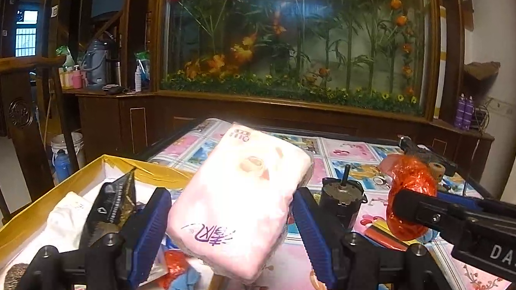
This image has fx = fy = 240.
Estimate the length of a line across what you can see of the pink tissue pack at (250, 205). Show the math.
Real size ≈ 5.4 cm
Endpoints: (197, 170), (286, 229)
Size in pixels = √((286 - 197)² + (229 - 170)²) = 107 px
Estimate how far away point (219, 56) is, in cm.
140.2
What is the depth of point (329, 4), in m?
1.192
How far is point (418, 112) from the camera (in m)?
1.172
